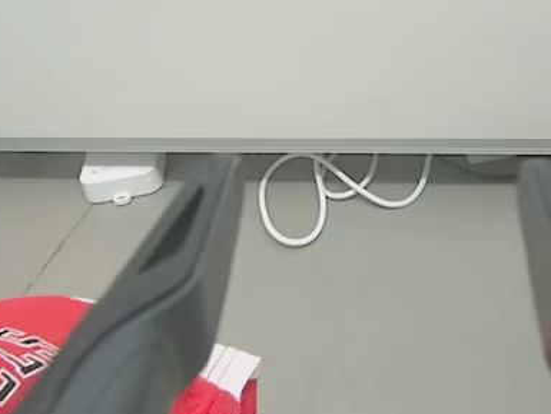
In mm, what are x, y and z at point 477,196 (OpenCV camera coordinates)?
(223, -10, 758)

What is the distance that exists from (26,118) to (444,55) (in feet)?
1.619

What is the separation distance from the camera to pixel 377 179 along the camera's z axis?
811 millimetres

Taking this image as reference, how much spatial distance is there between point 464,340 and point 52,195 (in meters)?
0.547

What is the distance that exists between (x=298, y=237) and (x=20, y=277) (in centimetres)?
30.3

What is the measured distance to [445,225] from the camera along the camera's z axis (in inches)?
29.06

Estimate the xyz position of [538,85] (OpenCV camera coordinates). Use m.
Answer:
(0.254, -0.117, 0.645)

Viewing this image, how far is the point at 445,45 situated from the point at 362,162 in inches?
8.90

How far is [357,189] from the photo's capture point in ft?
2.619

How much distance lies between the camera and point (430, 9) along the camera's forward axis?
2.043 ft

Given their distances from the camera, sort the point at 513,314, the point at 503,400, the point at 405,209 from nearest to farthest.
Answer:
the point at 503,400, the point at 513,314, the point at 405,209

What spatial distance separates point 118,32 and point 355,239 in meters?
0.326

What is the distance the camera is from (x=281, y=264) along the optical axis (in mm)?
748

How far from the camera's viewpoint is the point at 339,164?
2.761ft

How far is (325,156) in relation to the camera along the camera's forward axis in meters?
0.857

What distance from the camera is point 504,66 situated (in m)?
0.642

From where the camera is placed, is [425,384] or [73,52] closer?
[425,384]

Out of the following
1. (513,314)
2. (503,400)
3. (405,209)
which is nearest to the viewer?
(503,400)

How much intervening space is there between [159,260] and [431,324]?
591 millimetres

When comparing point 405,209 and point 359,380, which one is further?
point 405,209

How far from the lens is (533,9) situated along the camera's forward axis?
0.594m

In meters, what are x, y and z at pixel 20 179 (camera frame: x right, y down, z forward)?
(-0.322, -0.037, 0.955)
